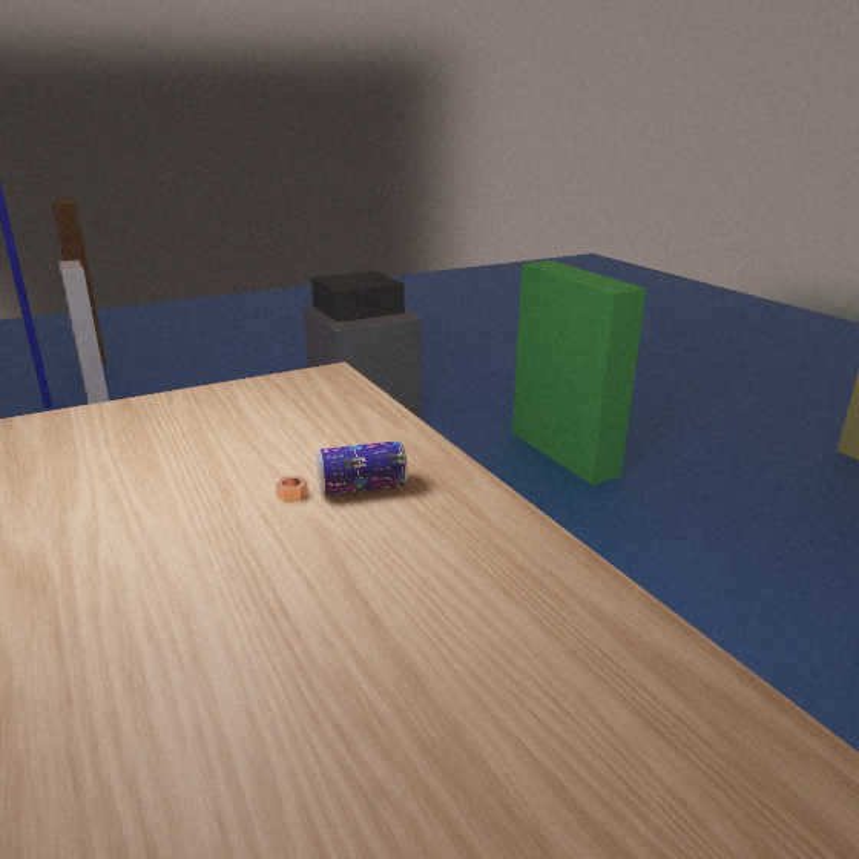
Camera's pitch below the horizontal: 25 degrees
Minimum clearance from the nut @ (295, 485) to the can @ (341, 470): 1.6 cm
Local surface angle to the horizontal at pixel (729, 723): 0 degrees
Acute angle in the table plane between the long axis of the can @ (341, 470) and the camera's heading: 75 degrees
